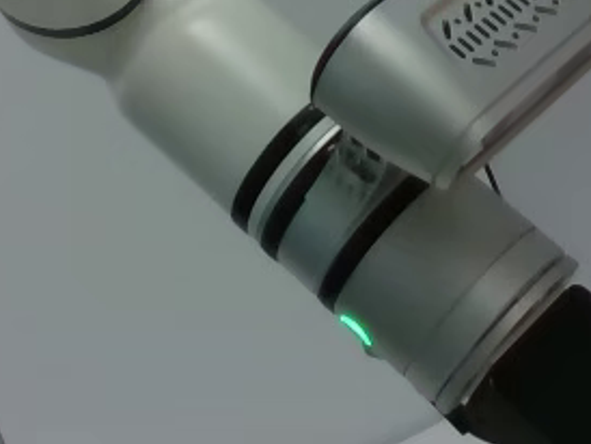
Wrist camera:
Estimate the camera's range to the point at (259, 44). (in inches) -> 16.1 in.
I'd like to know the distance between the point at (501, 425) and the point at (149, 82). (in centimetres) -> 15.0 cm.
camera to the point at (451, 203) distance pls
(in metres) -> 0.382 m.
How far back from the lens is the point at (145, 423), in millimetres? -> 890 mm.
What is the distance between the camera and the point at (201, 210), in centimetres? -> 90.7 cm.
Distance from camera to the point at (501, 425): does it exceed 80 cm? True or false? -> False.
